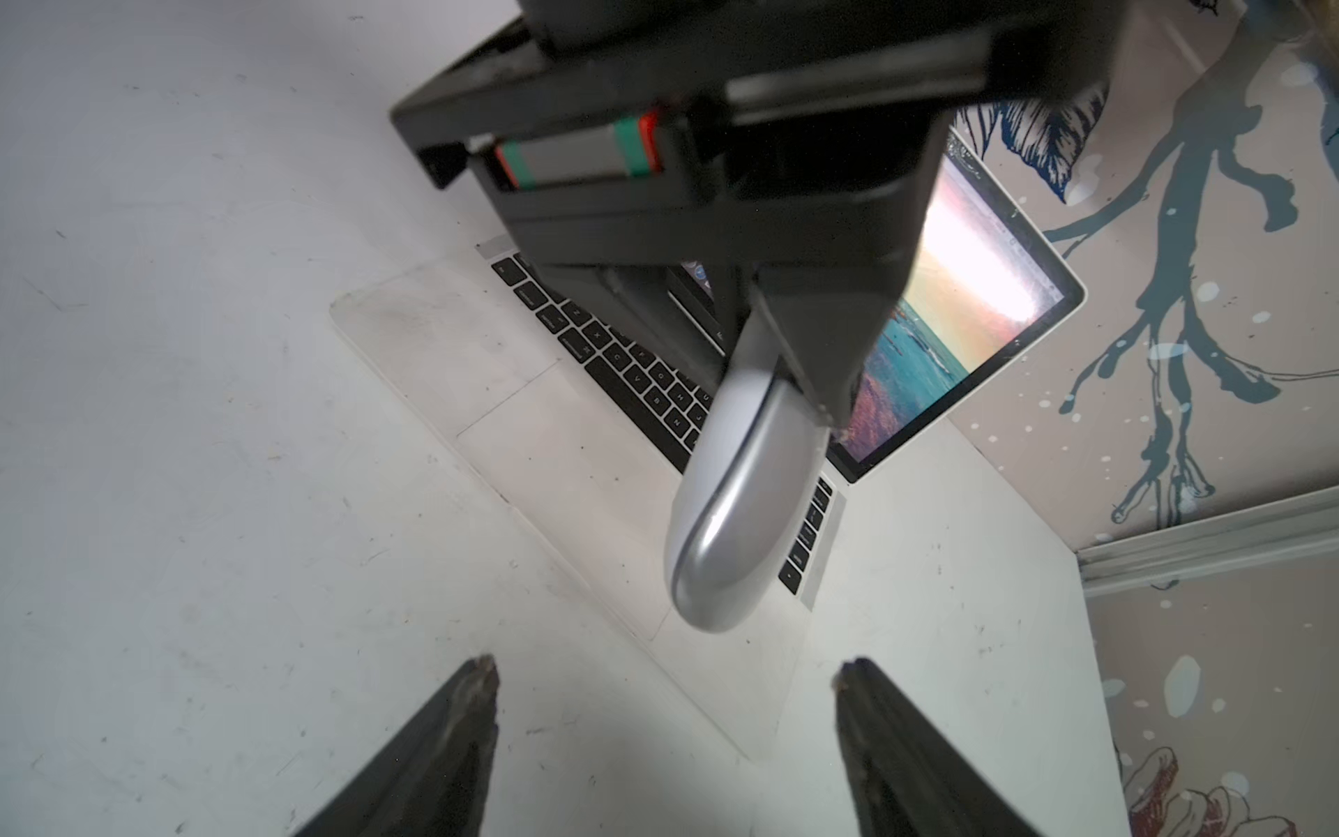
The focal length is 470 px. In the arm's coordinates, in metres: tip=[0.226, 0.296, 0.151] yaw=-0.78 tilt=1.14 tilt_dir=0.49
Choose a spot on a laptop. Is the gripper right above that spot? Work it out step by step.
Laptop: at (574, 420)
Going straight down, the gripper lands at: (487, 716)
Offset right in the picture ≈ 0.018 m
Offset up in the picture ≈ 0.142 m
Picture right, in the arm's axes = (cos(yaw), sin(yaw)) = (cos(-0.78), sin(-0.78)) = (0.711, -0.703)
Picture up, in the arm's axes = (-sin(yaw), cos(yaw)) = (0.703, 0.711)
Move = offset right · picture right + offset up · picture up = 0.018 · (0.711, -0.703) + 0.142 · (0.703, 0.711) = (0.113, 0.088) m
Target = tip + move = (0.226, 0.296) + (0.113, 0.088) = (0.339, 0.384) m
Distance to move = √(0.113² + 0.088²) = 0.143 m
Lined up (within 0.02 m)? 0.143 ≥ 0.02, so no
